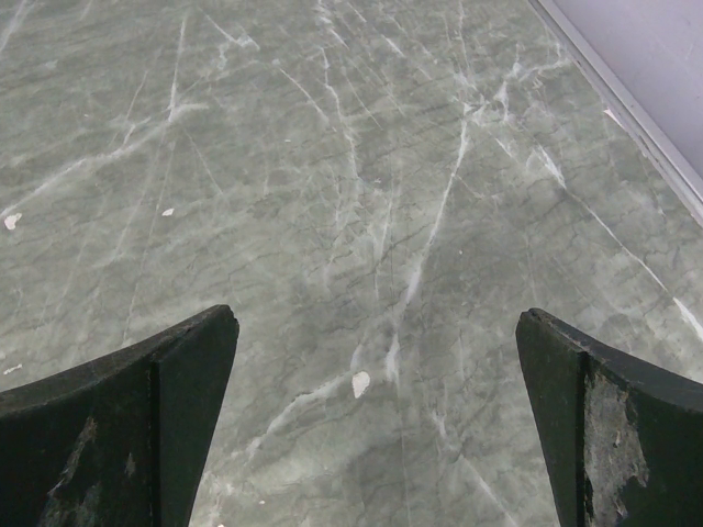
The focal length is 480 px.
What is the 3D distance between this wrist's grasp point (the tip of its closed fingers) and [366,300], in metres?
0.07

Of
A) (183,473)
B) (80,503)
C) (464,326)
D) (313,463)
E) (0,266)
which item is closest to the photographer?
(80,503)

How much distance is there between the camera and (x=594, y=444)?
0.09m

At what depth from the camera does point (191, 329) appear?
12.8cm

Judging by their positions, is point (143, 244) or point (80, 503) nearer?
point (80, 503)

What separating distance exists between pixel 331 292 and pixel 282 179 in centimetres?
7.4

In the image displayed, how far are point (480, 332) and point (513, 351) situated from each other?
0.055 ft

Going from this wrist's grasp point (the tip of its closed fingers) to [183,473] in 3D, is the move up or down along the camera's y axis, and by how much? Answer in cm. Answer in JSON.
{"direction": "down", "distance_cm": 3.3}

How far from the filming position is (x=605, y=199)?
24.8cm

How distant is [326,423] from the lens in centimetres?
19.5

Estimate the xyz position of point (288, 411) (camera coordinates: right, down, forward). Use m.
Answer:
(-0.025, 0.060, 0.198)

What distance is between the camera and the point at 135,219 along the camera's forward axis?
25.1cm

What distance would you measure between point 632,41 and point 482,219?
20.3cm

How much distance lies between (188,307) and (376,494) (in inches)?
4.55

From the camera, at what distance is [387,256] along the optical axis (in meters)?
0.23

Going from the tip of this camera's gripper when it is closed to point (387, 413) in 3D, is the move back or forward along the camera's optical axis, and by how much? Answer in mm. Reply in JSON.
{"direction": "forward", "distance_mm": 46}

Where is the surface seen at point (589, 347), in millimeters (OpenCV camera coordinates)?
(52, 18, 100)

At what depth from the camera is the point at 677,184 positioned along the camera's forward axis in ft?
0.83

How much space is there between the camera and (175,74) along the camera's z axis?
308 mm

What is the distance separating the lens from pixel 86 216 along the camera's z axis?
0.25 meters

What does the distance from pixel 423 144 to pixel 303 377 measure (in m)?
0.15

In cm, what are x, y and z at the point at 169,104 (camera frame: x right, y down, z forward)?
(-10.8, -9.5, 29.4)

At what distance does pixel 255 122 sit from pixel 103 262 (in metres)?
0.11

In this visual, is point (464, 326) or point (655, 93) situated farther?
point (655, 93)

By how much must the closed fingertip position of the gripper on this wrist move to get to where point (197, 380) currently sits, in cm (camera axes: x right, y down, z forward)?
(-4.7, 1.2, -2.2)

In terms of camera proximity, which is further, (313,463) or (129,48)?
(129,48)

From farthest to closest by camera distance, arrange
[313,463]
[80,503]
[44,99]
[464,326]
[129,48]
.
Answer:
[129,48], [44,99], [464,326], [313,463], [80,503]
